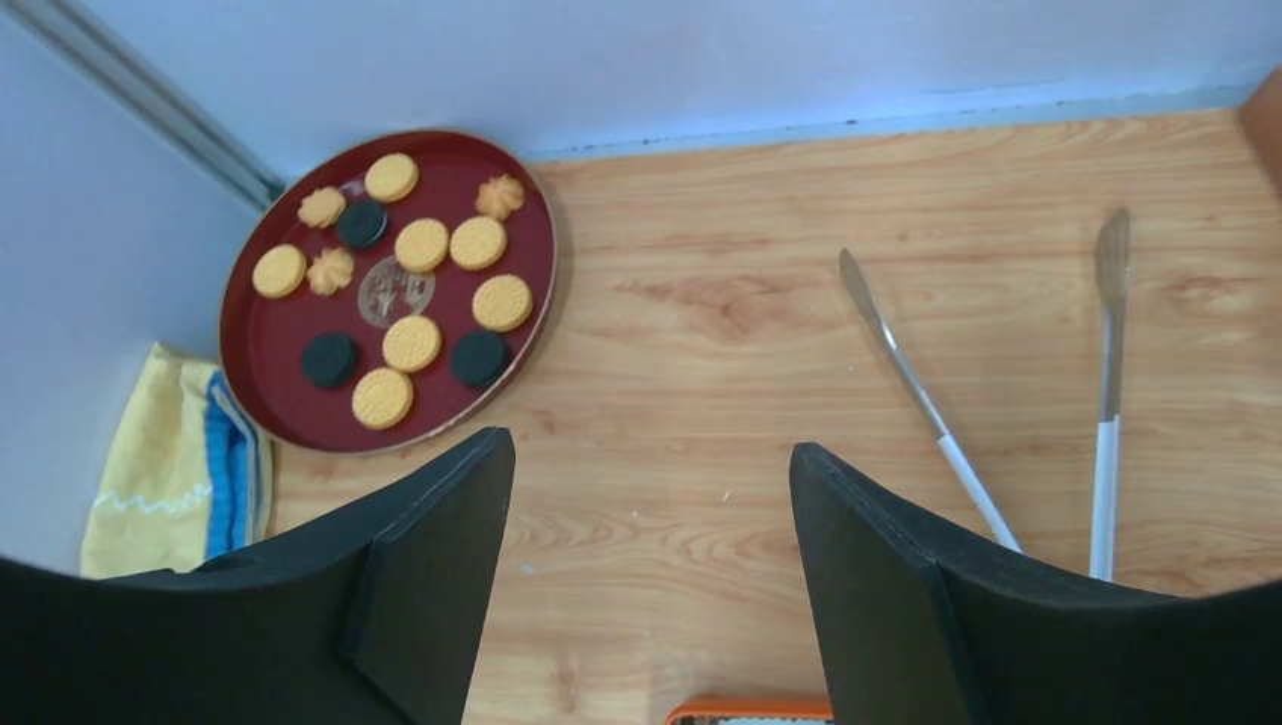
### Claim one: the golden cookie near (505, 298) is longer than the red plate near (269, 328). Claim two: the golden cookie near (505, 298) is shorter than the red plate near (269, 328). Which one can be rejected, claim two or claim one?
Claim one.

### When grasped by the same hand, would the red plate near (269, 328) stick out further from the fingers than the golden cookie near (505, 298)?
Yes.

